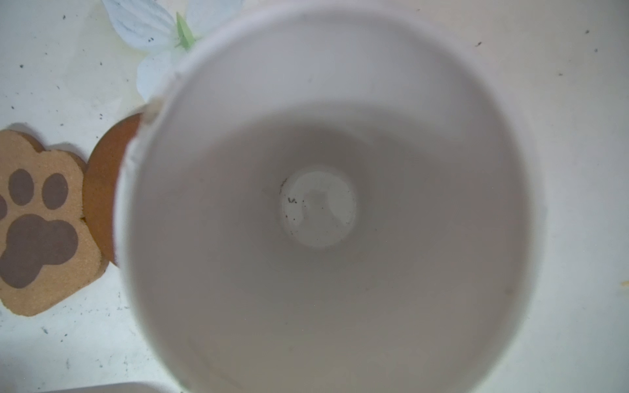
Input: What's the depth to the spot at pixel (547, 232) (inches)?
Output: 6.0 inches.
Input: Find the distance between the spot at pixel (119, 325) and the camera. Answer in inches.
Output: 6.7 inches.
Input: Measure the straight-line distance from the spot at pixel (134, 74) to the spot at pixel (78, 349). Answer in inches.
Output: 7.9 inches.
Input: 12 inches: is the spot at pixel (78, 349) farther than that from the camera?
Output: No.
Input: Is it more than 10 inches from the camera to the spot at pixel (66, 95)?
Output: No.
